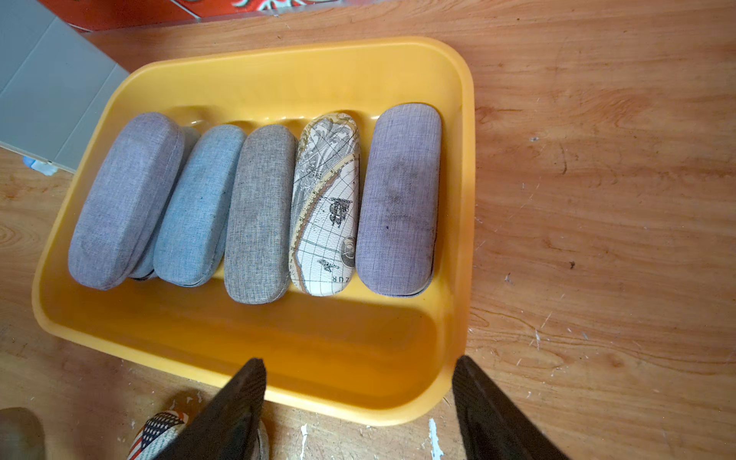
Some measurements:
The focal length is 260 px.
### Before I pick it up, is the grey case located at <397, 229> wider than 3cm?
yep

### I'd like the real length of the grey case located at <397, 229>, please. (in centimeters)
My estimate is 15.6cm.

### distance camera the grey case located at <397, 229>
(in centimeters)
Approximately 19.7cm.

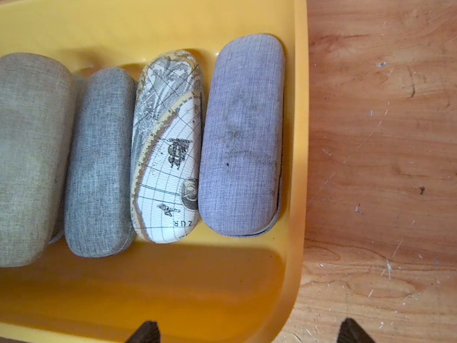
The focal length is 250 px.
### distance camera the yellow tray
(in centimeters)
Approximately 20.0cm.

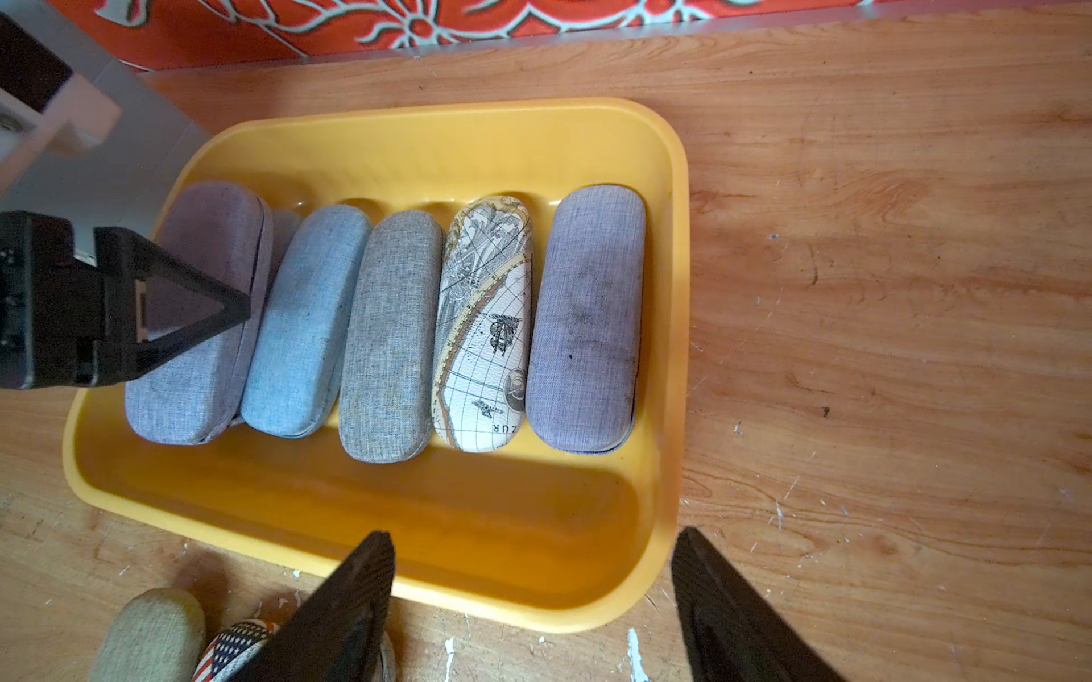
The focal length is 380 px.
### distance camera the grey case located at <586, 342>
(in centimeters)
Approximately 21.3cm.

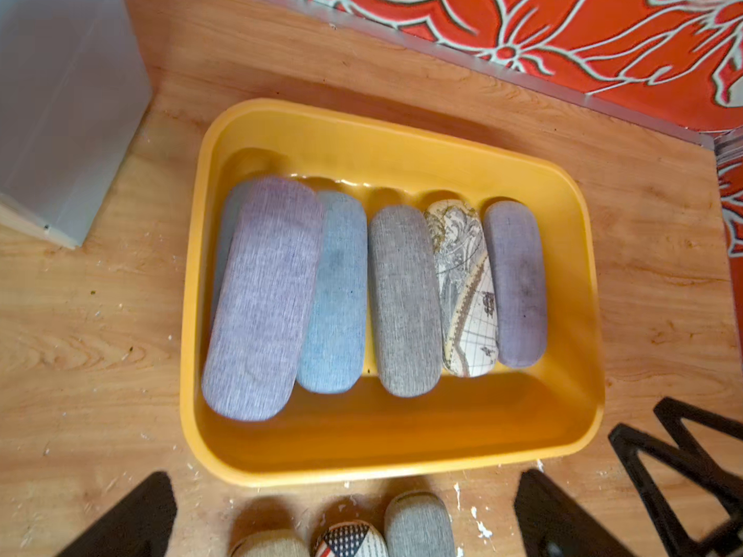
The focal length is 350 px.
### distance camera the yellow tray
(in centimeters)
Approximately 34.8cm.

